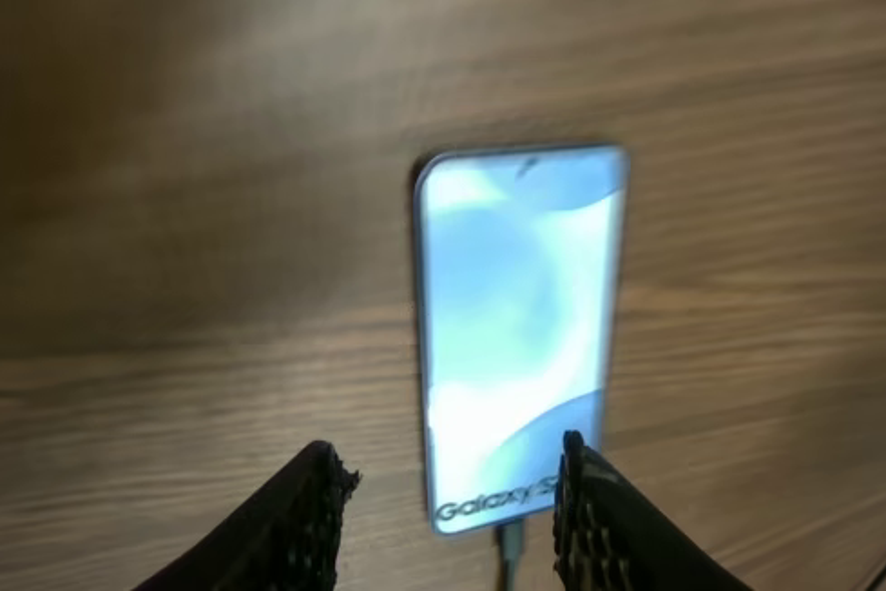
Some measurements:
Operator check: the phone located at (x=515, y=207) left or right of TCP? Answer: It's right for the phone located at (x=515, y=207).
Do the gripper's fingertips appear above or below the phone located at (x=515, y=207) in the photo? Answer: In the photo, the gripper's fingertips are below the phone located at (x=515, y=207).
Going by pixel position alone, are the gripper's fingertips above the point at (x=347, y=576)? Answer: Yes.
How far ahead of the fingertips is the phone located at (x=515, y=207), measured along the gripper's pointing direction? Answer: Around 12 cm forward.
